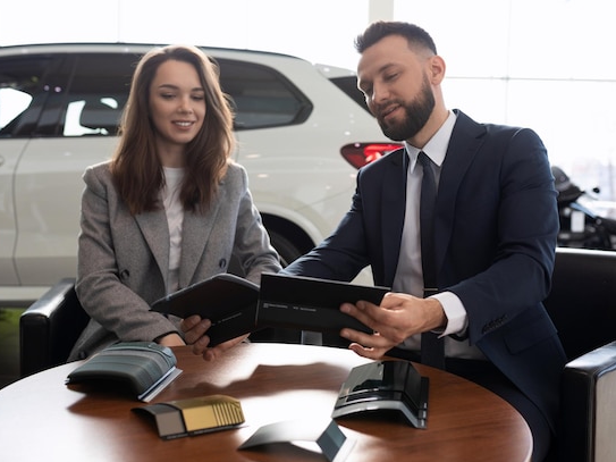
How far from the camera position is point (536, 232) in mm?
1912

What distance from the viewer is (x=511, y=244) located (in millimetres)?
1925

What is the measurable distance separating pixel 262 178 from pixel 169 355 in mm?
2251

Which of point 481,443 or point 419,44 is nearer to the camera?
point 481,443

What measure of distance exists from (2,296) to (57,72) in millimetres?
1097

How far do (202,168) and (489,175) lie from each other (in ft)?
2.91

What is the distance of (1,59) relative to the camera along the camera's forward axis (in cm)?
399

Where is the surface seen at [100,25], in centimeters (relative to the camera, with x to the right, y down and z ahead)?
(-205, -203, 823)

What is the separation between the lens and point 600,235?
19.4ft

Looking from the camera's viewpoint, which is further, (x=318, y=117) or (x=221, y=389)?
(x=318, y=117)

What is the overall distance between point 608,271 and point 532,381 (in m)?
0.37

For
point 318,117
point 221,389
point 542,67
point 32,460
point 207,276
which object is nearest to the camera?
point 32,460

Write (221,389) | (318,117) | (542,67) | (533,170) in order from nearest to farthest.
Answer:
(221,389) < (533,170) < (318,117) < (542,67)

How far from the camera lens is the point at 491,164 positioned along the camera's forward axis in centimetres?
202

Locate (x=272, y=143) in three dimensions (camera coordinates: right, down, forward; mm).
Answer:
(-164, -407, 3899)

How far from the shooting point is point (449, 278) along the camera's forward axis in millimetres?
1994

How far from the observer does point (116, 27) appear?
27.3 feet

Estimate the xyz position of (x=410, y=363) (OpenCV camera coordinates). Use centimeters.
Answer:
(19, 25, 159)

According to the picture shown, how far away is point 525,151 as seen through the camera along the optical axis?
2.00m

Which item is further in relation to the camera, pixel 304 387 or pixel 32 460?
pixel 304 387

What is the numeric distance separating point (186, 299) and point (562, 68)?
7841mm

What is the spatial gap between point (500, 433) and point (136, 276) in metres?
1.36

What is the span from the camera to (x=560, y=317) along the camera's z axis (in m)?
2.12
